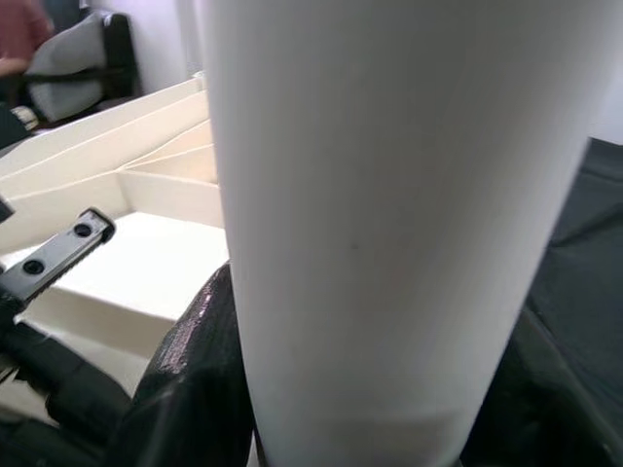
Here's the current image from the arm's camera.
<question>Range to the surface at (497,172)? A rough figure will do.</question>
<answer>roughly 0.04 meters</answer>
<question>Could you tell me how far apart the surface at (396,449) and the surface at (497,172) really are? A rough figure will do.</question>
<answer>roughly 0.04 meters</answer>
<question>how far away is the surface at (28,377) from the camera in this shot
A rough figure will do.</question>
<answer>roughly 0.14 meters</answer>
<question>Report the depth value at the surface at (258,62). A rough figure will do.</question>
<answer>roughly 0.04 meters</answer>
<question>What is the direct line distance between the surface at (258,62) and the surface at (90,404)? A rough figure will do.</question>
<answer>roughly 0.15 meters</answer>
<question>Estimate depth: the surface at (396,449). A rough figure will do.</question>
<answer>roughly 0.06 meters</answer>
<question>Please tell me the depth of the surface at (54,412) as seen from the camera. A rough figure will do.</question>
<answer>roughly 0.14 meters</answer>
